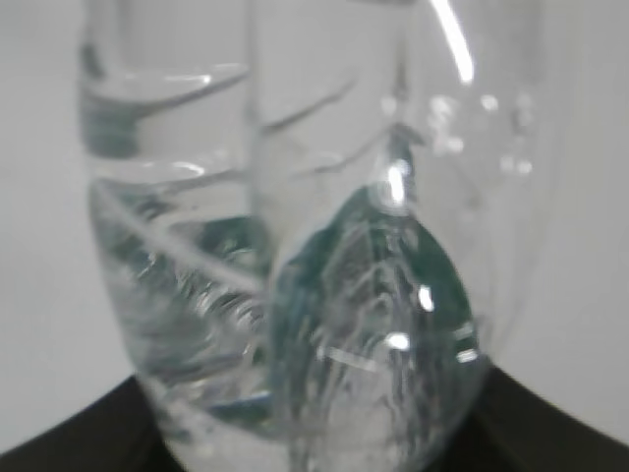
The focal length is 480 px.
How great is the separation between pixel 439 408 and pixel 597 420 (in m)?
0.336

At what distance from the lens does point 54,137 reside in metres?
0.414

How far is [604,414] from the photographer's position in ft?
1.125

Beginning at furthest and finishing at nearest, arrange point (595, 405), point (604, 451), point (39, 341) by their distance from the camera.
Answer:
1. point (39, 341)
2. point (595, 405)
3. point (604, 451)

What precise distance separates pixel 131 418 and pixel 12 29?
396 millimetres

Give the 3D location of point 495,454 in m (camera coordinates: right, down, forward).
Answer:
(0.022, 0.029, 0.061)

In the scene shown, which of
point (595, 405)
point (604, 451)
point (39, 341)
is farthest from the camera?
point (39, 341)

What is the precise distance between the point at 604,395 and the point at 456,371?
1.067 ft

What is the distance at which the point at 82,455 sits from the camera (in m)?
0.061

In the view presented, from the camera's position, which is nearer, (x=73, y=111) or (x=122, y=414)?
(x=122, y=414)

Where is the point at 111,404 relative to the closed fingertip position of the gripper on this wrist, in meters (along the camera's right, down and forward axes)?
(-0.031, 0.003, -0.046)

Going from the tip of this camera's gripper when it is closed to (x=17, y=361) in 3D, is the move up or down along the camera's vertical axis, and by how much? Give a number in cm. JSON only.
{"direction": "down", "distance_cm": 9.4}

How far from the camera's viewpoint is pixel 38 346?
428 millimetres

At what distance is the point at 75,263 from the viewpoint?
0.454 metres

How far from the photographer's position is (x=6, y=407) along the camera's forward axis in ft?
1.327

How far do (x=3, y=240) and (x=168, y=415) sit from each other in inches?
15.02

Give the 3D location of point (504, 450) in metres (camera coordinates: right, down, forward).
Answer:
(0.024, 0.029, 0.061)

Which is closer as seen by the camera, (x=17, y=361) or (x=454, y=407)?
(x=454, y=407)

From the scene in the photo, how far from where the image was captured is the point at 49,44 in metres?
0.397

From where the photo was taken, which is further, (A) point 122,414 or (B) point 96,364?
(B) point 96,364

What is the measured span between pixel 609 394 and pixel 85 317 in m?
0.451

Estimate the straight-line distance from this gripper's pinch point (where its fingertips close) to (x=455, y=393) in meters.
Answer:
0.048

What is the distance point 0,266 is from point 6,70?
15.2cm

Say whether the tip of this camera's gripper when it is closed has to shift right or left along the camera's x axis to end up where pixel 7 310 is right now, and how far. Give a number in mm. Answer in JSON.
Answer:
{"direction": "left", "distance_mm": 249}

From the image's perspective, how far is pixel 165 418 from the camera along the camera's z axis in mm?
73

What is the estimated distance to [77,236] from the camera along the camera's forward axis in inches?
17.78

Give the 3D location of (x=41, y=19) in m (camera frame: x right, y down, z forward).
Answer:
(-0.219, -0.159, 0.387)
